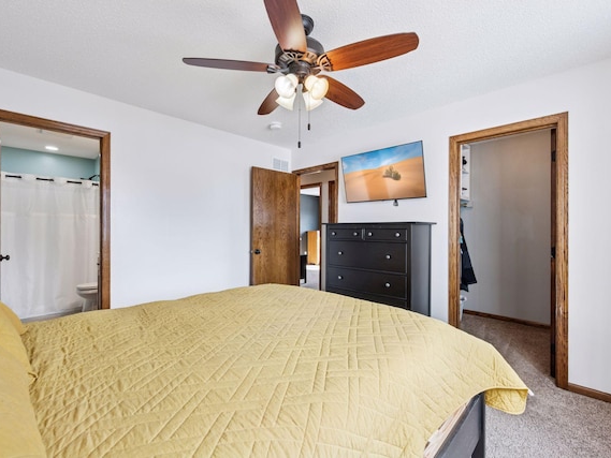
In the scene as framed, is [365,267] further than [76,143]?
No

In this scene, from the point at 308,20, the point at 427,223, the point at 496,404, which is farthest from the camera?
the point at 427,223

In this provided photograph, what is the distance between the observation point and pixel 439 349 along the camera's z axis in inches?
46.0

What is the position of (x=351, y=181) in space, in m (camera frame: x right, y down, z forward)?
(0.58, -0.59, 3.59)

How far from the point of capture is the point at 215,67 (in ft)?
5.49

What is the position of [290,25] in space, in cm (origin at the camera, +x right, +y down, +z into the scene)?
(-7, -97, 135)

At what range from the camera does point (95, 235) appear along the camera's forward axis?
4368 millimetres

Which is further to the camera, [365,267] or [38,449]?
[365,267]

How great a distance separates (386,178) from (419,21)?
5.66 feet

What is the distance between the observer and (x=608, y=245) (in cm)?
208

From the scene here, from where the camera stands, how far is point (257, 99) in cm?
272

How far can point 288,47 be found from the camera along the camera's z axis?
1493mm

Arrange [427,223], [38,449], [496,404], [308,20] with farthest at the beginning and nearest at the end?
[427,223], [308,20], [496,404], [38,449]

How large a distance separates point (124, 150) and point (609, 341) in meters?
4.40

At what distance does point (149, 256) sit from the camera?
9.98 feet

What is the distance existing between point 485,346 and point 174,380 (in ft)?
4.37

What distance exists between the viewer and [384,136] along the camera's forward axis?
131 inches

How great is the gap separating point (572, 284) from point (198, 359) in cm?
272

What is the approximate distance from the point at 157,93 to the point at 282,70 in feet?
5.24

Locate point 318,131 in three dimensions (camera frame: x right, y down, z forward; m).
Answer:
(0.16, -1.25, 3.65)

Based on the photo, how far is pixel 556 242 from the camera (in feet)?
7.51

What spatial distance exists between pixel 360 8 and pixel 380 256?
6.66ft

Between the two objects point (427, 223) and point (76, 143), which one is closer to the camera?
point (427, 223)
